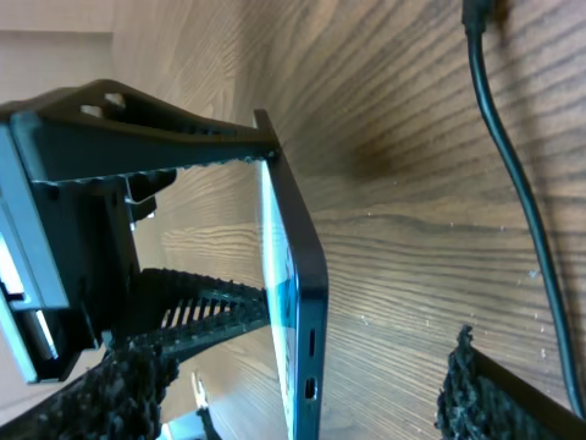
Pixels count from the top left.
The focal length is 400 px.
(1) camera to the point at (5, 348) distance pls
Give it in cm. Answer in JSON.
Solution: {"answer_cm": 69.4}
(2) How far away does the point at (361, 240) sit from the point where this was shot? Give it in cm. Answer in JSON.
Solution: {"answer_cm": 23.5}
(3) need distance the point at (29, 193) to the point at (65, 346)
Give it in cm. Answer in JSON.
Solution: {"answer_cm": 7.4}
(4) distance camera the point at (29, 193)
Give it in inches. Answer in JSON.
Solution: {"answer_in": 4.8}
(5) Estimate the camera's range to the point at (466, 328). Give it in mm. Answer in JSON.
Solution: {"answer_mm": 167}
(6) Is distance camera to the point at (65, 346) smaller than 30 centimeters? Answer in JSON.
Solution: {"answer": true}
